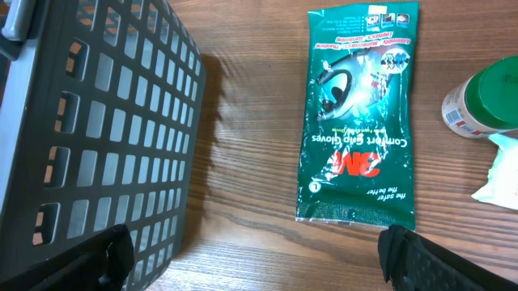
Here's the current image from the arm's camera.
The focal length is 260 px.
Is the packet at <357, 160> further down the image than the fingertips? no
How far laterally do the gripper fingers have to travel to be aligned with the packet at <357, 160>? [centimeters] 12.3 cm right
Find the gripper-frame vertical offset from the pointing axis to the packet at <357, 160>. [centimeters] 8.9 cm down
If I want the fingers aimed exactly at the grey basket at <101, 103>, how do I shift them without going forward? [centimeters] 11.8 cm left, then 1.5 cm up
